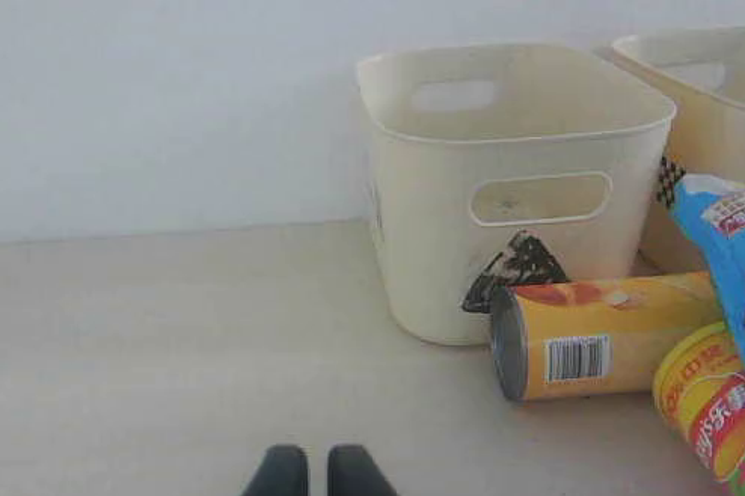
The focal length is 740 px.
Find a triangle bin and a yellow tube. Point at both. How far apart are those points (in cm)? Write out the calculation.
Triangle bin: at (505, 181), depth ≈ 42.3 cm
Yellow tube: at (605, 336), depth ≈ 40.4 cm
Offset across the image ≈ 10.1 cm
Depth offset = 42.3 - 40.4 = 1.9 cm
Straight-line distance = √(offset across the image² + depth offset²) = √(10.1² + 1.9²) = 10.3 cm
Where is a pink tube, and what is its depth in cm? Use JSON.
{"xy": [739, 436], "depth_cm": 32.5}
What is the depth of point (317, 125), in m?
0.649
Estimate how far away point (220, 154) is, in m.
0.654
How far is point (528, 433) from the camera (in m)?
0.425
